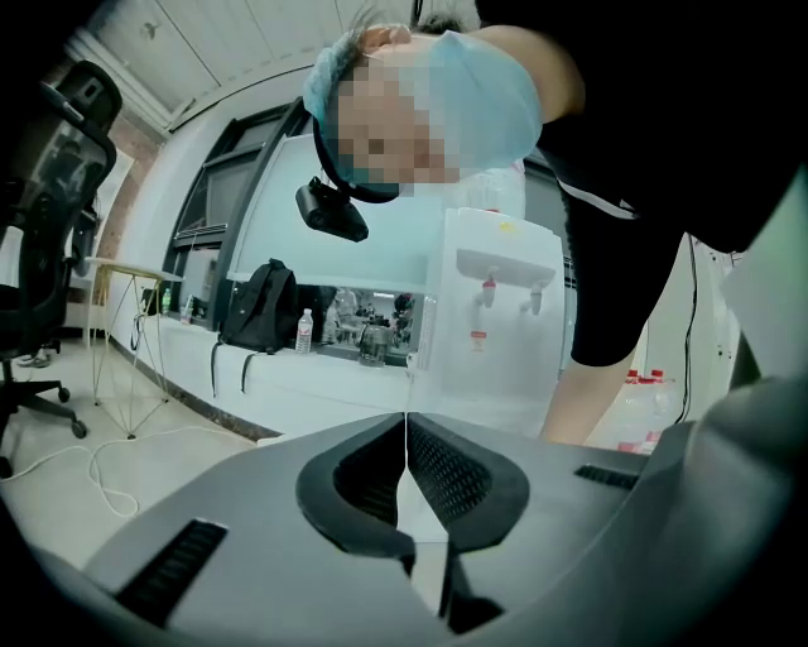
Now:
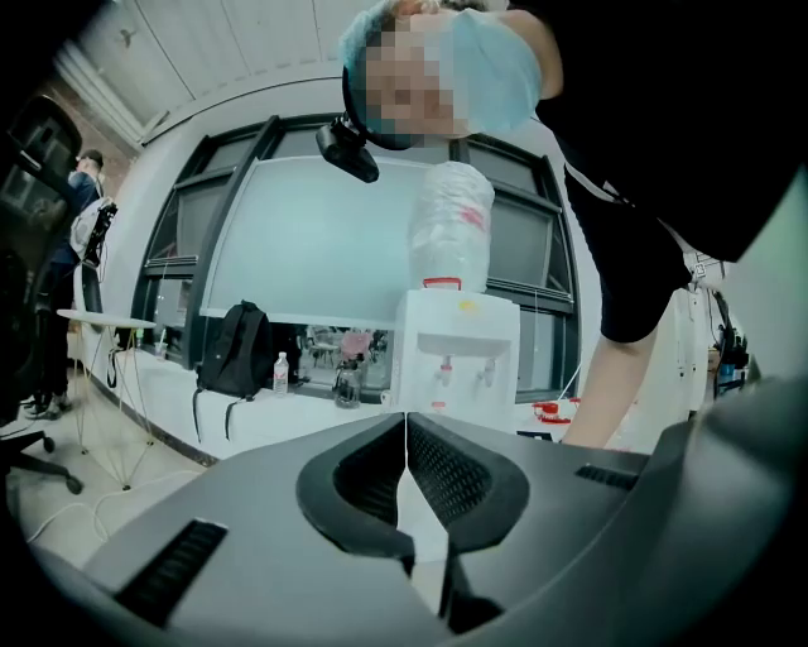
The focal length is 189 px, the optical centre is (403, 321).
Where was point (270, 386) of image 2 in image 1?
[293, 345]
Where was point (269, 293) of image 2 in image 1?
[298, 256]
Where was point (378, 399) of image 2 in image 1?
[403, 362]
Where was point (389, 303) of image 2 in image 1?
[419, 267]
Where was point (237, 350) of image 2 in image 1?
[262, 306]
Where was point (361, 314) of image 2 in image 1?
[390, 276]
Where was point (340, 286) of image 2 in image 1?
[368, 248]
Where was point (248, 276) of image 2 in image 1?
[276, 241]
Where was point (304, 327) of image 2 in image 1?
[331, 289]
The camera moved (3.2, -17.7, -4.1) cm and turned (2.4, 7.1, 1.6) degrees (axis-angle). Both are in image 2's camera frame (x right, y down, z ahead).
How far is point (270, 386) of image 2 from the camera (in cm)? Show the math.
Same point in image 1: (293, 345)
Lens distortion: too large to triangulate
Depth ≈ 96.9 cm
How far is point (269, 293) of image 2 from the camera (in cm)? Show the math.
Same point in image 1: (298, 256)
Lens distortion: too large to triangulate
Depth ≈ 110.0 cm
